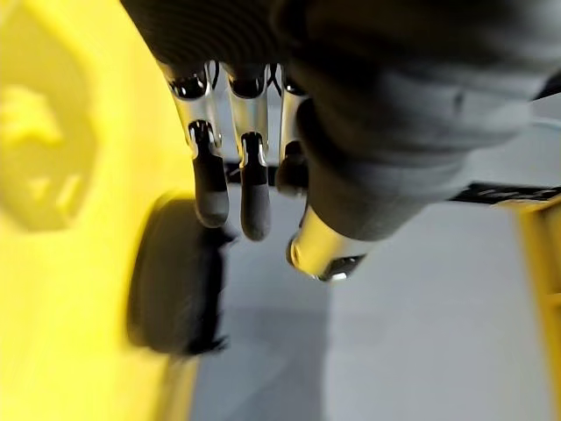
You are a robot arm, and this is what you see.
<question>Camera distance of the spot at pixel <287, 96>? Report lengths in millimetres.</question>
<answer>about 121 millimetres</answer>
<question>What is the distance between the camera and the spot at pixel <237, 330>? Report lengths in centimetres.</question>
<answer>about 68.8 centimetres</answer>
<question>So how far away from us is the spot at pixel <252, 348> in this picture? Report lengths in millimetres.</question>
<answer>about 678 millimetres</answer>
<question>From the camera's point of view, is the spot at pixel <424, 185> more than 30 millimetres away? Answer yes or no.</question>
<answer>yes</answer>
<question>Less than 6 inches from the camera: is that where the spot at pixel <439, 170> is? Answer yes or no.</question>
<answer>yes</answer>
